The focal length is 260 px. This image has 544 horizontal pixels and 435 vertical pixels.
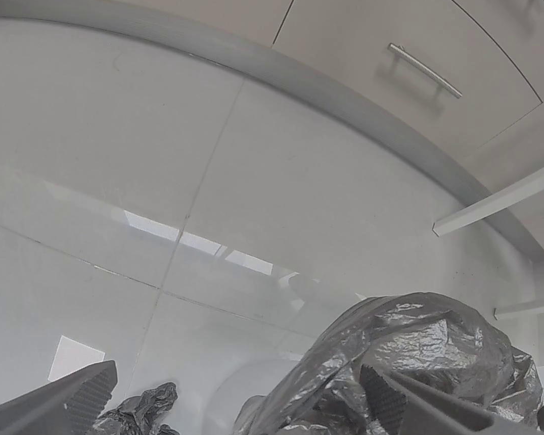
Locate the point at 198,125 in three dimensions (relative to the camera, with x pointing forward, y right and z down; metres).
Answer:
(0.427, -0.123, -0.160)

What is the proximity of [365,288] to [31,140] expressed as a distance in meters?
0.600

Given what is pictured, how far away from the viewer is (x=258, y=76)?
528 millimetres

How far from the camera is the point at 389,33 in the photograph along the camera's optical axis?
35.0 centimetres

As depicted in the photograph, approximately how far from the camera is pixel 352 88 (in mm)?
453

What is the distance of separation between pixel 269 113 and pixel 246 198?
0.680 feet

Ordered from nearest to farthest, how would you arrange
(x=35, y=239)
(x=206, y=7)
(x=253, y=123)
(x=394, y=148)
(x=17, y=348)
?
(x=17, y=348) → (x=35, y=239) → (x=206, y=7) → (x=253, y=123) → (x=394, y=148)

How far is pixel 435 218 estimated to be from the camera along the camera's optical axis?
0.597m

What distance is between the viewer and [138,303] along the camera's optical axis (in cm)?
28.2

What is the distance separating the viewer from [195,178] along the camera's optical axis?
384 mm

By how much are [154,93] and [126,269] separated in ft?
1.051

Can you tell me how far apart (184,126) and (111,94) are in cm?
14.9

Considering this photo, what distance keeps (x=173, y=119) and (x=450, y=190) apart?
2.382 ft

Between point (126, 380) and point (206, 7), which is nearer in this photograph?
point (126, 380)

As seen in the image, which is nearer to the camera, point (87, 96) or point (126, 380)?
point (126, 380)

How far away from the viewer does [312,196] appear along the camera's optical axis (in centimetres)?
46.1

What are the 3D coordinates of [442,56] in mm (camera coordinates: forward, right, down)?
(355, 281, -261)

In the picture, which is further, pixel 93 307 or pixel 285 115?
pixel 285 115

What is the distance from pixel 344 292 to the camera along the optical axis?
1.344ft

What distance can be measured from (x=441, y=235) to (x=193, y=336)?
1.950 ft

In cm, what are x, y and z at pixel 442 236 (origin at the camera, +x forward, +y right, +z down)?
(58.4, 41.3, 3.8)

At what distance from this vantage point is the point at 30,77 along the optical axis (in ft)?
1.090

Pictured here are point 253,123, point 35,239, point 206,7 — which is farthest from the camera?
point 253,123
